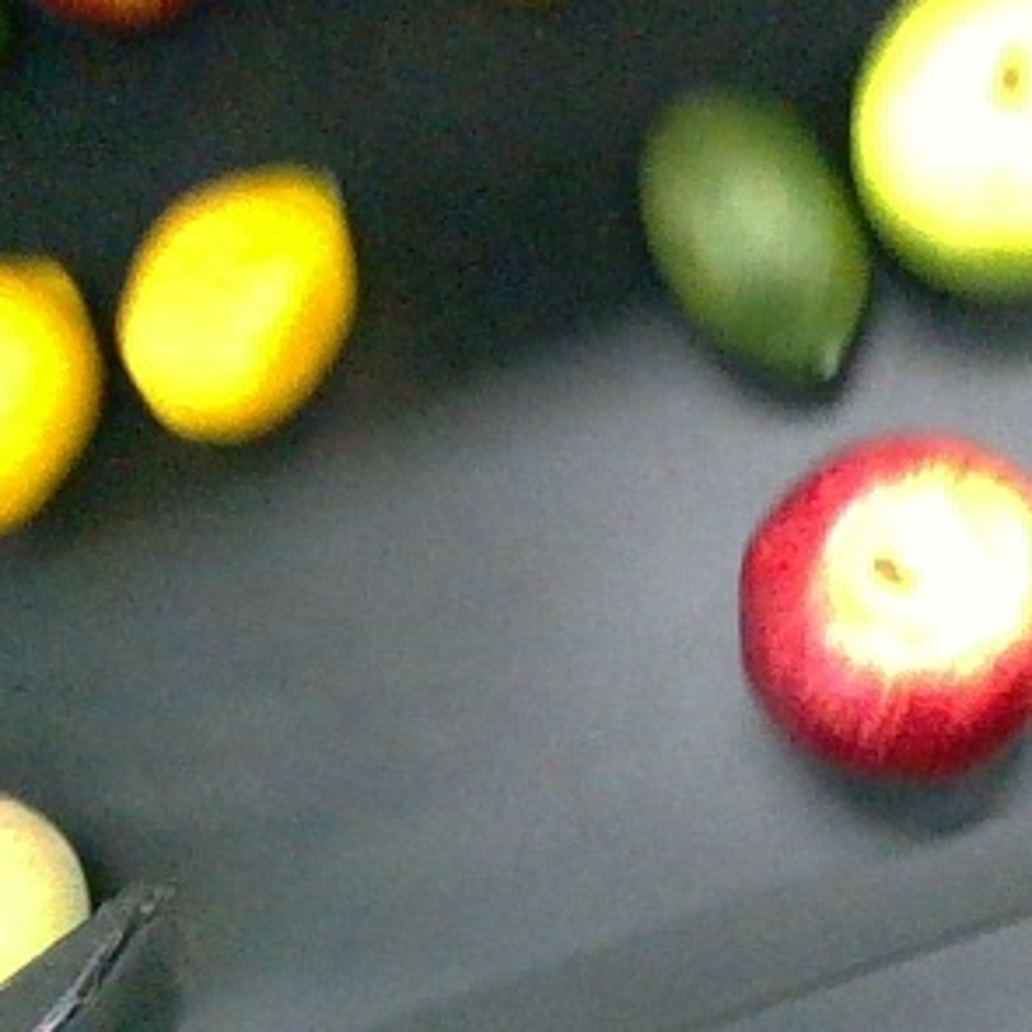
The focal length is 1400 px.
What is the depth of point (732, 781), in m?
0.36
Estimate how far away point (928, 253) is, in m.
0.36
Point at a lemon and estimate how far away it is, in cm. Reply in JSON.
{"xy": [236, 302], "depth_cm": 39.4}
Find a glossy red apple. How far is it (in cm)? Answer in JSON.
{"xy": [907, 603], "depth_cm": 31.5}
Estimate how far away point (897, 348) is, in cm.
37.8
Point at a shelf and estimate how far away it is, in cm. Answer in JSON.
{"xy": [414, 687], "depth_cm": 39.3}
